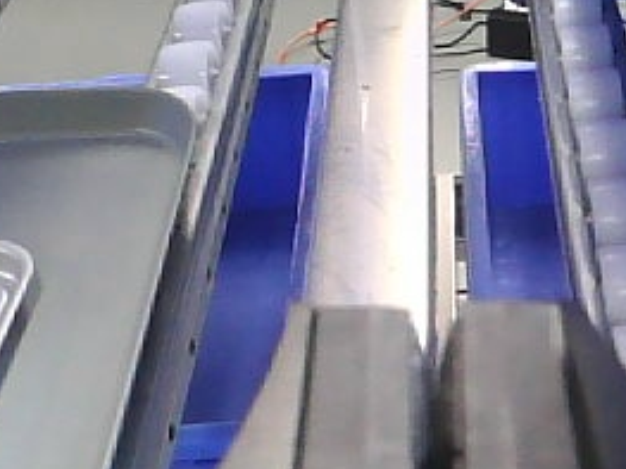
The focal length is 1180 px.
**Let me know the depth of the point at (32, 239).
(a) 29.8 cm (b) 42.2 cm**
b

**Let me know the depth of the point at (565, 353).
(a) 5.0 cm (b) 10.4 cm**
b

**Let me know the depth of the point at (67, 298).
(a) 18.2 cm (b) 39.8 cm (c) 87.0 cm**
b

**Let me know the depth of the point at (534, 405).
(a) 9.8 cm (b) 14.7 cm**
a

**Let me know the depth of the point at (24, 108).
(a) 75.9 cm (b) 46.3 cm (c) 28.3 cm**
b

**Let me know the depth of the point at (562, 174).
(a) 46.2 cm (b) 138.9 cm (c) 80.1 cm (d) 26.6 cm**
a

